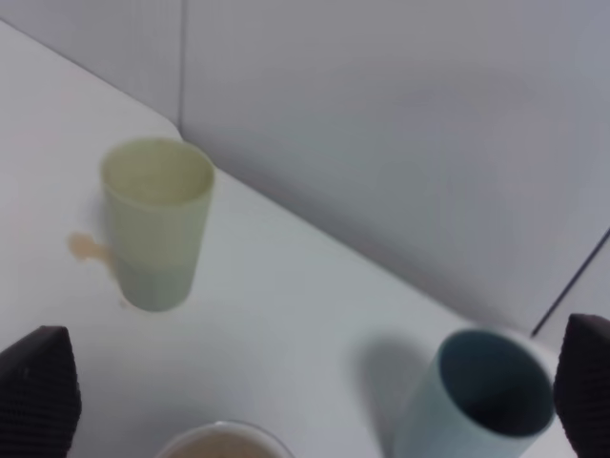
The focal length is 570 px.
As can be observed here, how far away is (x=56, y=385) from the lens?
98mm

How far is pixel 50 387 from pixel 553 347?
0.305 ft

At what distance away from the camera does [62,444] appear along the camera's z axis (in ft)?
0.334

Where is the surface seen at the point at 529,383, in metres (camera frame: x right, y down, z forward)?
(0.119, 0.079, 0.304)

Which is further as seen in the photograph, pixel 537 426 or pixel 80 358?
pixel 537 426

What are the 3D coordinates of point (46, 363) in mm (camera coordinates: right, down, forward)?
(-44, 22, 99)

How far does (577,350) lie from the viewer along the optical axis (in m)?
0.106

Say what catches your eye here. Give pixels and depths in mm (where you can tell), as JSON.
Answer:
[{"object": "teal cup", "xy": [481, 401], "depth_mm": 339}, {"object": "pale yellow-green tumbler", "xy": [158, 224]}]

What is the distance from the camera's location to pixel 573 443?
109 mm

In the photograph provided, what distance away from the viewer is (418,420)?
30.5 cm

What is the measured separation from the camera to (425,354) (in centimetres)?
42.1

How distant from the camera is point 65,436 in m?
0.102

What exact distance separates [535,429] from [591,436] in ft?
0.648

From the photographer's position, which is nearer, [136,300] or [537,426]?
[537,426]

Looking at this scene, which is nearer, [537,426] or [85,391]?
[85,391]

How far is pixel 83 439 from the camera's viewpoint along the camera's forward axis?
0.357ft
